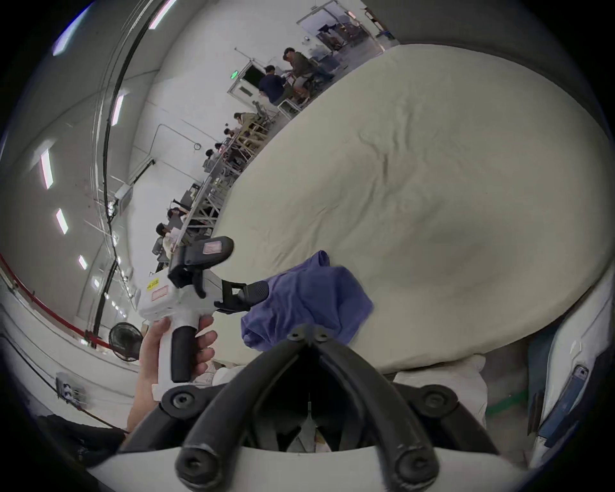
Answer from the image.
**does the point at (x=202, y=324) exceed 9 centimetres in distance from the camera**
Yes.

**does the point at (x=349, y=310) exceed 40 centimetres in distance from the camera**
No.

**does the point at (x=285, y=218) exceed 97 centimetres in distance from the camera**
No.

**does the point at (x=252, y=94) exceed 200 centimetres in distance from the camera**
Yes.

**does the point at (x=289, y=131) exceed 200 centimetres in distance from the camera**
No.

